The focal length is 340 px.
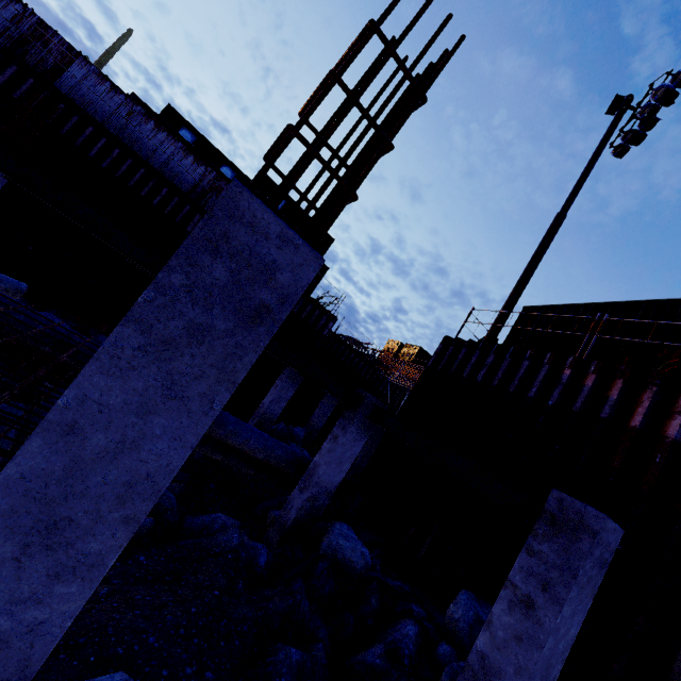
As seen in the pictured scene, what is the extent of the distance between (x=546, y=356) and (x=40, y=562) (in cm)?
937

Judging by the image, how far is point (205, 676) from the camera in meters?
4.07

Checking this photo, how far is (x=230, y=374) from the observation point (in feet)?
5.73

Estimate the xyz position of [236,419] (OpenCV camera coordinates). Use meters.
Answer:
(-2.78, 2.12, 9.11)

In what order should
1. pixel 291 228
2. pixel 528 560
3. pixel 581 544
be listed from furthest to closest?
1. pixel 528 560
2. pixel 581 544
3. pixel 291 228

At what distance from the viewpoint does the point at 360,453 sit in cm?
1483

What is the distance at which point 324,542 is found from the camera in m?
6.98

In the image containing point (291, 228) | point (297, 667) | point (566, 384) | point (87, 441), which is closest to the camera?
point (87, 441)

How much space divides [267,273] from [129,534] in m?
1.43

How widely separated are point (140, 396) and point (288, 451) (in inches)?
344

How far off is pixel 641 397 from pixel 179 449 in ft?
26.3

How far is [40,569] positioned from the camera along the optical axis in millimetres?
1489

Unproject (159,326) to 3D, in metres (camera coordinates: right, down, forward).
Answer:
(-0.84, -0.07, 1.57)

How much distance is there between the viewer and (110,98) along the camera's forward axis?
14734 millimetres

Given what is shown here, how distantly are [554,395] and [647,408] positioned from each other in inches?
62.3

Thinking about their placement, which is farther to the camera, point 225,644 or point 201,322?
point 225,644

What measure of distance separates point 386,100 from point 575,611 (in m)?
5.37

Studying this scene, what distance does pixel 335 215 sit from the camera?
6.44 ft

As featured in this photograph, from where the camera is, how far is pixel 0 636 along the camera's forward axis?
4.78 feet

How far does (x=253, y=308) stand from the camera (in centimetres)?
176

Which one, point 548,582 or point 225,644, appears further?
point 225,644

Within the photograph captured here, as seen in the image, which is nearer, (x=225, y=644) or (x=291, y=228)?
(x=291, y=228)

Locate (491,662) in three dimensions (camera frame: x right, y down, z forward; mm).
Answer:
(1709, 3654, 3865)
